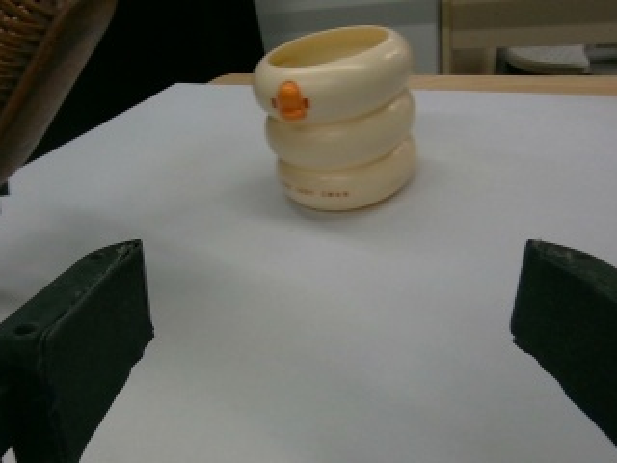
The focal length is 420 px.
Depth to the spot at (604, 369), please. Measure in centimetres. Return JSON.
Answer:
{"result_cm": 7.5}
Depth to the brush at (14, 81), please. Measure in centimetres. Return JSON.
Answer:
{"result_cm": 19.4}
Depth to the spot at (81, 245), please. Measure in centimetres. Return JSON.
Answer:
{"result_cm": 32.3}
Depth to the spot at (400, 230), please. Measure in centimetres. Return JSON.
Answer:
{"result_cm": 26.3}
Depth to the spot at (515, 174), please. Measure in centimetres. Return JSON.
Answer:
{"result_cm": 28.5}
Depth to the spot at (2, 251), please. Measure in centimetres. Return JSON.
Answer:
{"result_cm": 34.0}
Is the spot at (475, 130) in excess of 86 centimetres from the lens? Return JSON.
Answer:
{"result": false}
